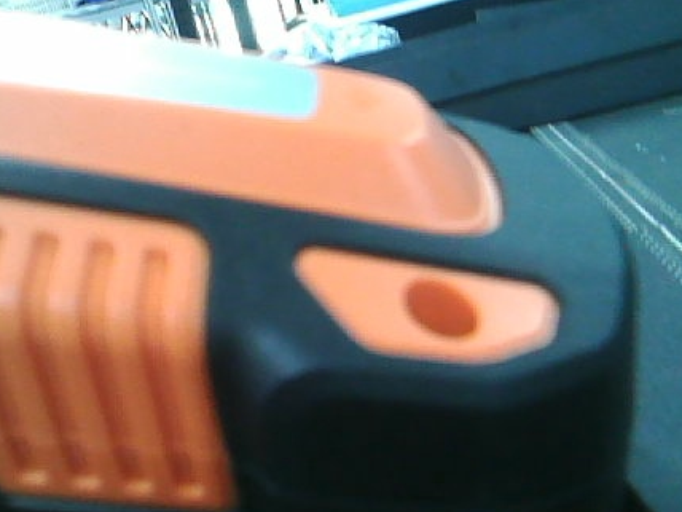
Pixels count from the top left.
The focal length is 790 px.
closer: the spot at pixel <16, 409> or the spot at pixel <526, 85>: the spot at pixel <16, 409>
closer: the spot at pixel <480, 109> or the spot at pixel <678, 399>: the spot at pixel <678, 399>
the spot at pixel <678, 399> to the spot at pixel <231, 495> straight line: 28.5 cm
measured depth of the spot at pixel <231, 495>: 6.5 cm
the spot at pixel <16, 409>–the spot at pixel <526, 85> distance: 61.1 cm
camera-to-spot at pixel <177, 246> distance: 6.2 cm
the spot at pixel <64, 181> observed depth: 6.3 cm
